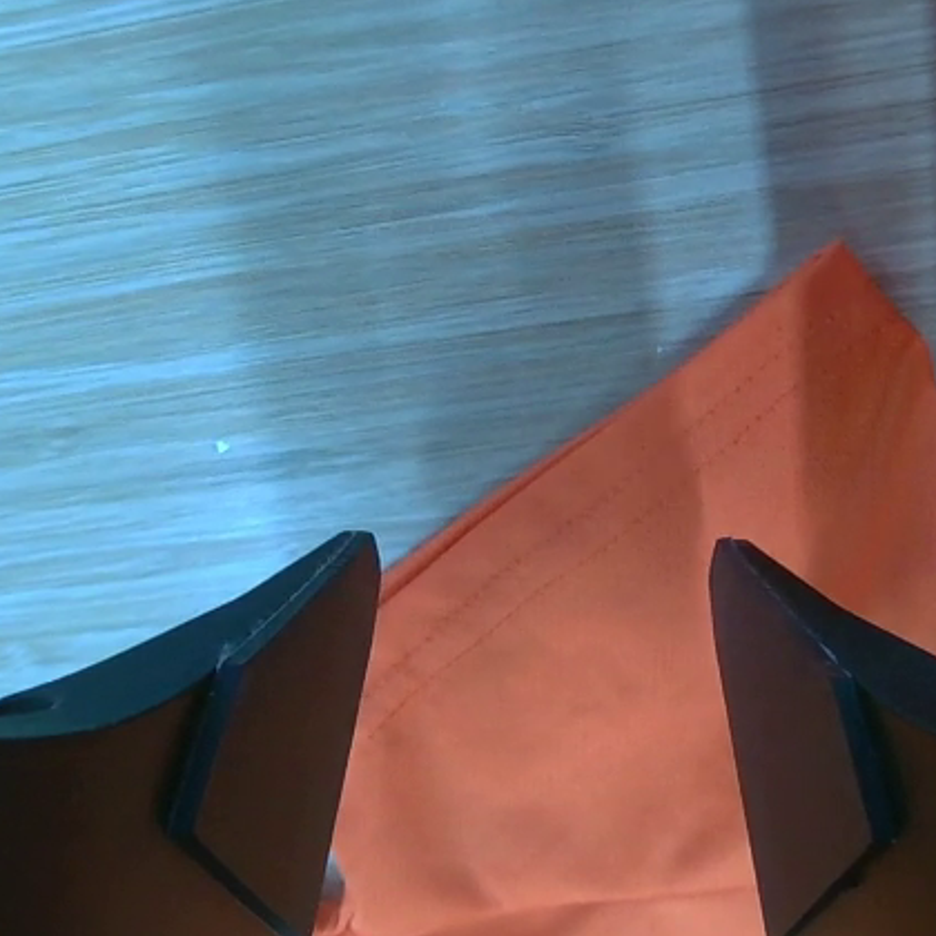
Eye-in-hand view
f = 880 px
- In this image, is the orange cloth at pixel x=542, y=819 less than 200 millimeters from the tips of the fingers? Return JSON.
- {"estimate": true}
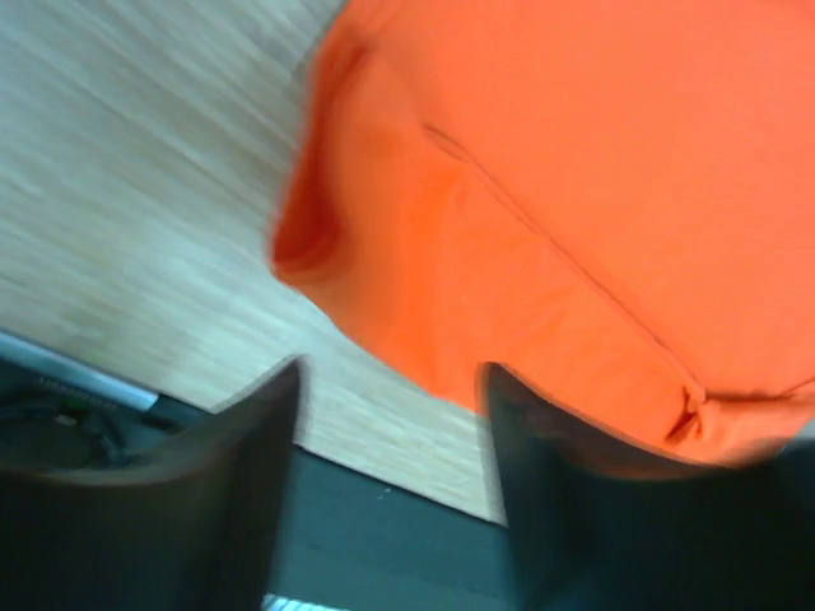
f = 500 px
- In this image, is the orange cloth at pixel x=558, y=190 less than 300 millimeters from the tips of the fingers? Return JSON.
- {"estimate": true}
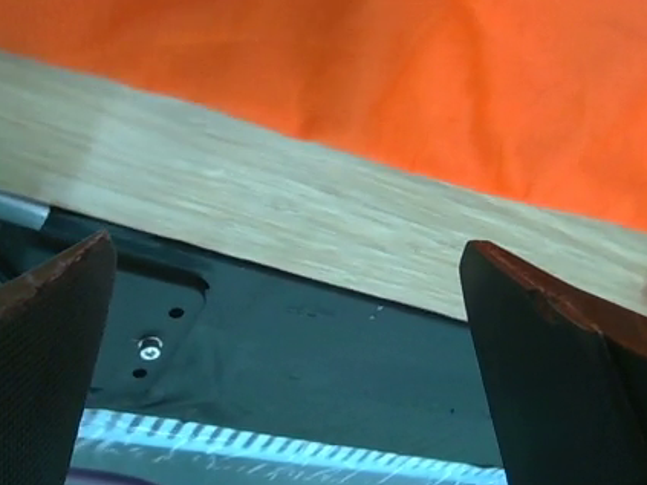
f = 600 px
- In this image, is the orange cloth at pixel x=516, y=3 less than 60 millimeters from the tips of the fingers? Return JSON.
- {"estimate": false}
